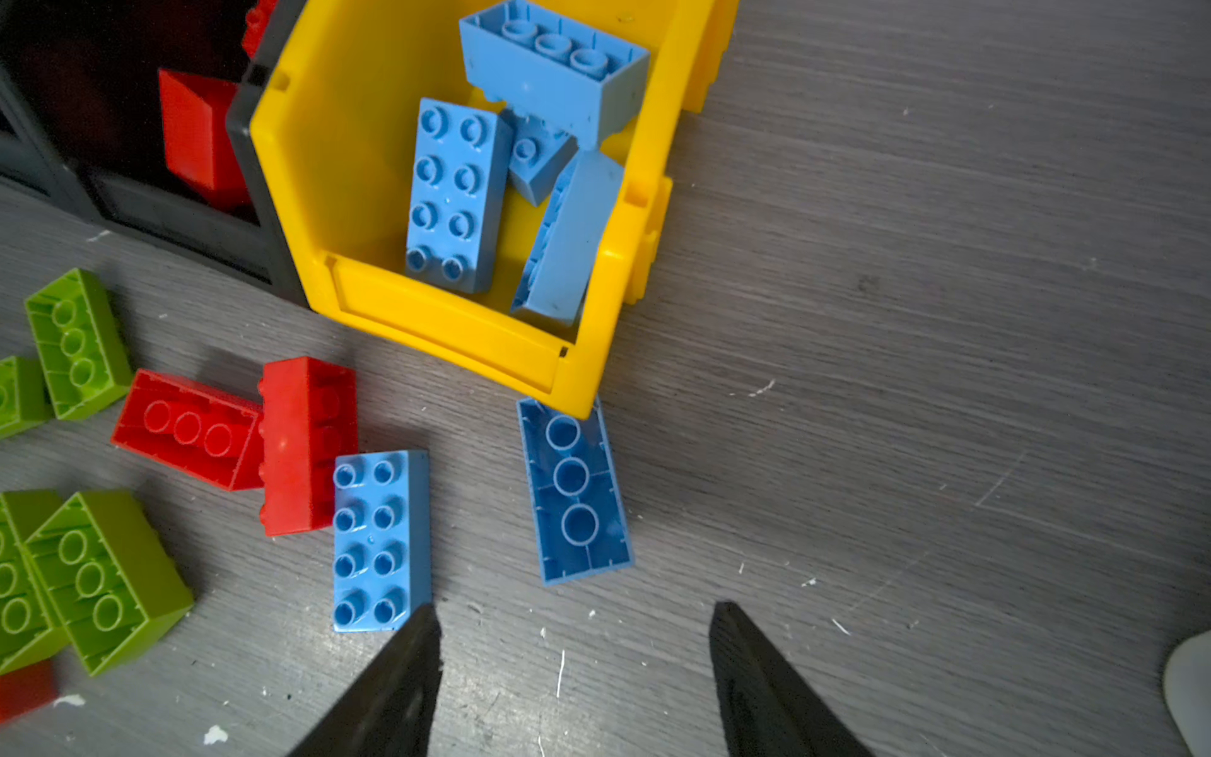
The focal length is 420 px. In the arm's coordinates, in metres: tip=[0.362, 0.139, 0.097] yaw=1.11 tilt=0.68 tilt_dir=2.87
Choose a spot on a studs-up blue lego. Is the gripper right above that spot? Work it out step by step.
Studs-up blue lego: pixel (380, 566)
Going straight down, the gripper lands at: (596, 575)
Error right in the picture ≈ -0.085 m
Error up in the picture ≈ -0.001 m
Picture right, in the arm's axes = (cos(yaw), sin(yaw)) = (cos(1.11), sin(1.11)) = (0.445, 0.896)
Picture up, in the arm's axes = (-sin(yaw), cos(yaw)) = (-0.896, 0.445)
Move = error right · picture right + error up · picture up = -0.085 · (0.445, 0.896) + (-0.001) · (-0.896, 0.445) = (-0.037, -0.077) m
Goal = tip + move = (0.362, 0.139) + (-0.037, -0.077) = (0.325, 0.062) m
Length of the move = √((-0.037)² + (-0.077)²) = 0.085 m
Lined up (within 0.02 m)? 0.085 ≥ 0.02, so no
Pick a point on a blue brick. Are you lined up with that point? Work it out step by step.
Blue brick: pixel (569, 461)
Going straight down, the gripper lands at: (596, 575)
Error right in the picture ≈ -0.011 m
Error up in the picture ≈ 0.035 m
Picture right, in the arm's axes = (cos(yaw), sin(yaw)) = (cos(1.11), sin(1.11)) = (0.445, 0.896)
Picture up, in the arm's axes = (-sin(yaw), cos(yaw)) = (-0.896, 0.445)
Move = error right · picture right + error up · picture up = -0.011 · (0.445, 0.896) + 0.035 · (-0.896, 0.445) = (-0.036, 0.006) m
Goal = tip + move = (0.362, 0.139) + (-0.036, 0.006) = (0.326, 0.145) m
Length of the move = √((-0.036)² + 0.006²) = 0.036 m
Lined up (within 0.02 m)? 0.036 ≥ 0.02, so no
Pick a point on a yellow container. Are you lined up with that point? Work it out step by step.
Yellow container: pixel (372, 56)
Going straight down, the gripper lands at: (596, 575)
Error right in the picture ≈ -0.071 m
Error up in the picture ≈ 0.163 m
Picture right, in the arm's axes = (cos(yaw), sin(yaw)) = (cos(1.11), sin(1.11)) = (0.445, 0.896)
Picture up, in the arm's axes = (-sin(yaw), cos(yaw)) = (-0.896, 0.445)
Move = error right · picture right + error up · picture up = -0.071 · (0.445, 0.896) + 0.163 · (-0.896, 0.445) = (-0.178, 0.009) m
Goal = tip + move = (0.362, 0.139) + (-0.178, 0.009) = (0.184, 0.148) m
Length of the move = √((-0.178)² + 0.009²) = 0.178 m
Lined up (within 0.02 m)? 0.178 ≥ 0.02, so no
